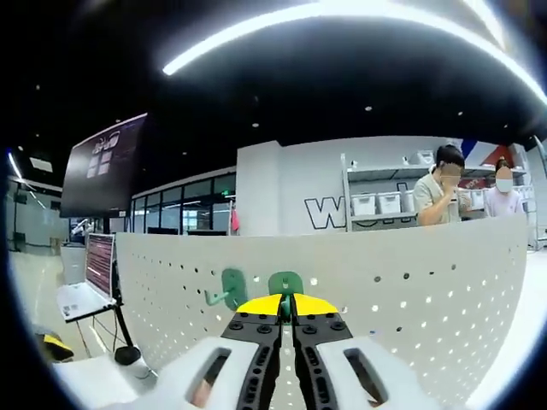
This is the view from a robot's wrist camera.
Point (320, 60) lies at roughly 1.373m from the camera.
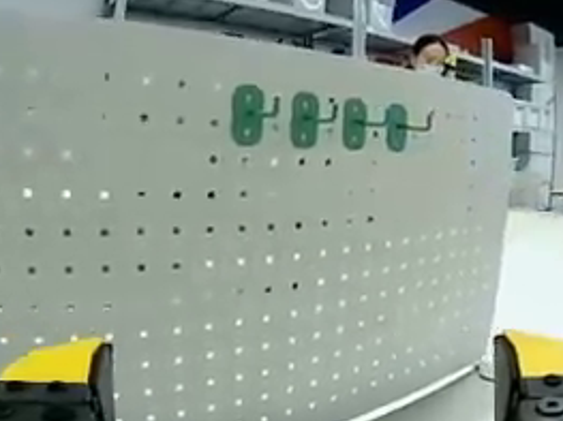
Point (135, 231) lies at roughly 0.300m from the camera.
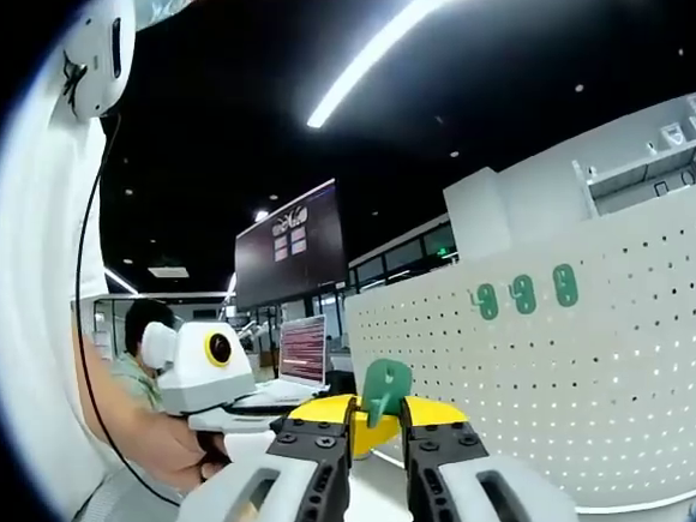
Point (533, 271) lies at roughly 0.224m from the camera.
